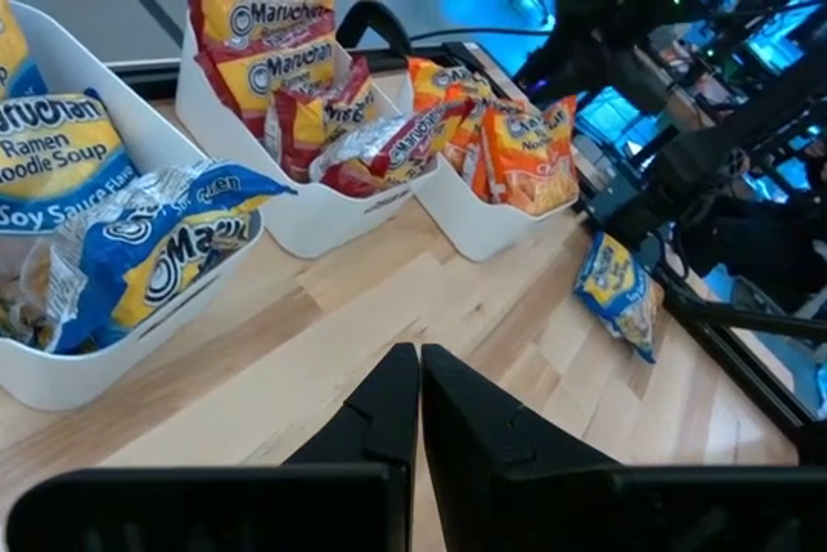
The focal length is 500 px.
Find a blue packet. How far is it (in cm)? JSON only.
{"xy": [134, 250], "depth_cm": 16.6}
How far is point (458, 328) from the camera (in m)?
0.436
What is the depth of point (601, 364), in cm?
52.2
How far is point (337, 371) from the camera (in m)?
0.344
